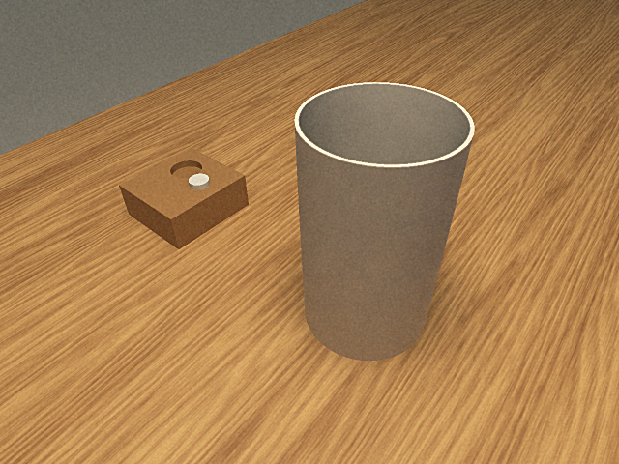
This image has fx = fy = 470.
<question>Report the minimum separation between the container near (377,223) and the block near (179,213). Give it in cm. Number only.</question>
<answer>15</answer>
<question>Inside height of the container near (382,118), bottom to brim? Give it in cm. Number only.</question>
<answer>20</answer>
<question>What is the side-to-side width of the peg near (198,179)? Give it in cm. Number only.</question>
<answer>2</answer>
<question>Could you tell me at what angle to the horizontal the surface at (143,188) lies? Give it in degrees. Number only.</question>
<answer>0</answer>
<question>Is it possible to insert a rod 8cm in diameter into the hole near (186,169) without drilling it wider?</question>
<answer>No</answer>
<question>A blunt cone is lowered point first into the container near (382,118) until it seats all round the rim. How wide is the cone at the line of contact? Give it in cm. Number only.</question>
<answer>11</answer>
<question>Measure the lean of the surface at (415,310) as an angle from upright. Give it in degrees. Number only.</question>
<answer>1</answer>
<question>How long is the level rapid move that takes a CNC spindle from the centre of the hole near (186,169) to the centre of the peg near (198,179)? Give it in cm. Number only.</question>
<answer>4</answer>
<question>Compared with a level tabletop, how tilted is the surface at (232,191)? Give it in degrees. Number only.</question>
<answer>90</answer>
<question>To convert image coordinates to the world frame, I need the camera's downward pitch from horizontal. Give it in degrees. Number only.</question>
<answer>41</answer>
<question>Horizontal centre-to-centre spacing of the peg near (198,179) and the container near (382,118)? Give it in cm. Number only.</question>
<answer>23</answer>
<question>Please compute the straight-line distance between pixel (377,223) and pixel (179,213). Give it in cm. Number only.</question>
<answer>27</answer>
